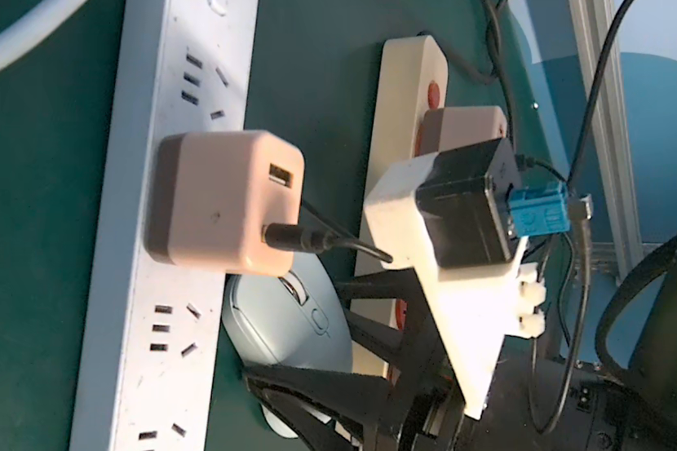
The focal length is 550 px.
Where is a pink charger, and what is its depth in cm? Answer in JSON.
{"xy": [223, 200], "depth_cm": 17.0}
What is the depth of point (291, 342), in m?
0.26
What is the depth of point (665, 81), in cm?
58.3
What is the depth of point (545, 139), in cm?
66.0
